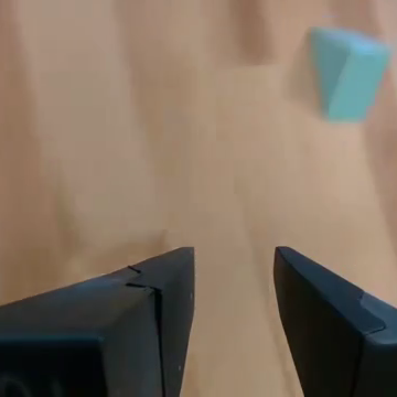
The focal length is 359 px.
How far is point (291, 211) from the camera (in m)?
0.19
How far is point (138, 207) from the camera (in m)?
0.17
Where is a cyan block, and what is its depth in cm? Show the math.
Pixel: (348, 73)
Edges: (315, 74), (383, 74)
Size in the image = 383 - 315 = 68 px
Real size ≈ 3.9 cm
Depth = focal length × real size / size in the image = 359 × 3.9 / 68 = 20.6 cm
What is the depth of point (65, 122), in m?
0.16
